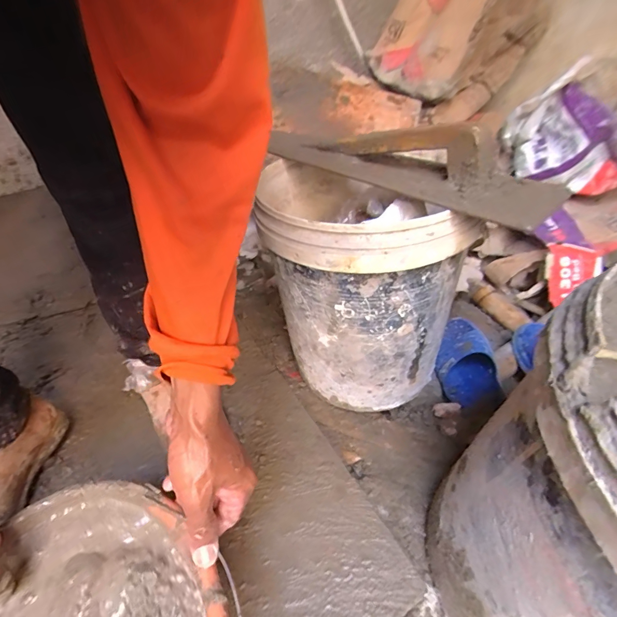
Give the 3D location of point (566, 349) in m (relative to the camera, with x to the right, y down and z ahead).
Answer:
(0.161, 0.025, 0.224)

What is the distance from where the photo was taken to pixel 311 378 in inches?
24.67

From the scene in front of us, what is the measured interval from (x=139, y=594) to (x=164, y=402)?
0.279m

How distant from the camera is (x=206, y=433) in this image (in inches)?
11.83

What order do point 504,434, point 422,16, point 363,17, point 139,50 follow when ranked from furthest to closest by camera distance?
point 363,17 > point 422,16 > point 504,434 > point 139,50

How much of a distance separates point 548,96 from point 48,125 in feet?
3.432

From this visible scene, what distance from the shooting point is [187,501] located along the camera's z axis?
295 mm

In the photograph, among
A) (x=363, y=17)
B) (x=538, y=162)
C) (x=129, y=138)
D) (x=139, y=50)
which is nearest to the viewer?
(x=139, y=50)

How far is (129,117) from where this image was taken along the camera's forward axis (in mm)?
239

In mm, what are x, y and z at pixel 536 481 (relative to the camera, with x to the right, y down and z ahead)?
(155, 118, 244)

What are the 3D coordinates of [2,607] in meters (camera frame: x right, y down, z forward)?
(-0.260, 0.255, 0.306)

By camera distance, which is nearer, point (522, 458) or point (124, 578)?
point (522, 458)

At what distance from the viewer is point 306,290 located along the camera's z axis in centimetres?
47.8

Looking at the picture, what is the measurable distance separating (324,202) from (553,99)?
0.677 metres

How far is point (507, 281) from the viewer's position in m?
0.838

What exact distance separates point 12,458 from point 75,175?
0.377m

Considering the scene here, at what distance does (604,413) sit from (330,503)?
1.245 feet

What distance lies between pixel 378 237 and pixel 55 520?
42.9 cm

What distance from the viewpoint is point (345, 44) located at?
1.190m

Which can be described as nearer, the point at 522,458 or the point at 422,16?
the point at 522,458

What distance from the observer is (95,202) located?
39.3 centimetres

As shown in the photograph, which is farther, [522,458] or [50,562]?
[50,562]

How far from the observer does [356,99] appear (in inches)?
40.80
